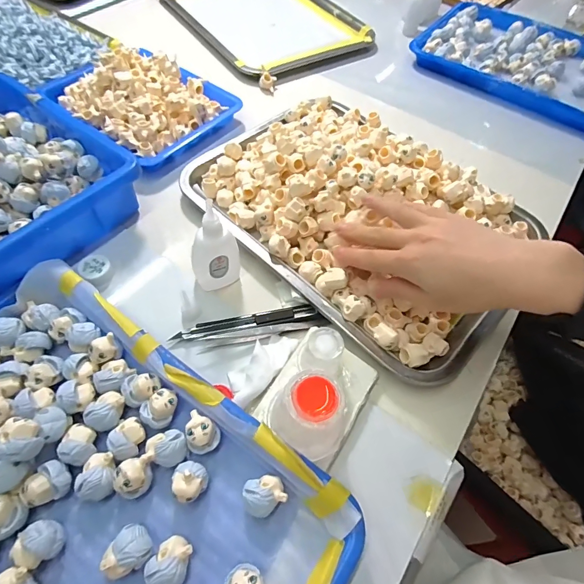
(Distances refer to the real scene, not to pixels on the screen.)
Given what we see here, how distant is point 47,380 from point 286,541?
0.210 m

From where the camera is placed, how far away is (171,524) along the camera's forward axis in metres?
0.244

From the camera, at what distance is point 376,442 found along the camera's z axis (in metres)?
0.286

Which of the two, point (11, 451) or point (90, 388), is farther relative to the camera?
point (90, 388)

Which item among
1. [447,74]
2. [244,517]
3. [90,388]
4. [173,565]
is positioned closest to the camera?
[173,565]

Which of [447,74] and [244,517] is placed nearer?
[244,517]

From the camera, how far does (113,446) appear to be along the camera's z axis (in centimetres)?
25.2

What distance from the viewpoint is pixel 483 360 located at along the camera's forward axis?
0.333 metres

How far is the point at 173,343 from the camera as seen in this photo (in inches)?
12.42

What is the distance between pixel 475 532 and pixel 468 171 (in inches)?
22.15

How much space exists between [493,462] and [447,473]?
0.756ft

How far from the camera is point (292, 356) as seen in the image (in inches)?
12.29

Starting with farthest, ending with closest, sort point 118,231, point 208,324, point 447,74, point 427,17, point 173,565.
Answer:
point 427,17 > point 447,74 > point 118,231 > point 208,324 > point 173,565

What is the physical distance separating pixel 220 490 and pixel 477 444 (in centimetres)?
36.2

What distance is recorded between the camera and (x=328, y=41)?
611 mm

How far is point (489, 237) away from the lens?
255 mm

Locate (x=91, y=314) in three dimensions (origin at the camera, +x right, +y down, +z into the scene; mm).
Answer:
(-170, 19, 308)

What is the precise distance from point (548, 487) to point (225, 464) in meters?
0.436

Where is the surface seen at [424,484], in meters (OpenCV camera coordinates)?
(0.100, 0.144, 0.273)

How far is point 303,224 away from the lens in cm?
35.8

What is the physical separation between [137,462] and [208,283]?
0.157 m

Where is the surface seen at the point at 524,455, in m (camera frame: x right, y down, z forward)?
(0.307, 0.217, 0.480)

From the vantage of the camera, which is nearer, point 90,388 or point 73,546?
point 73,546
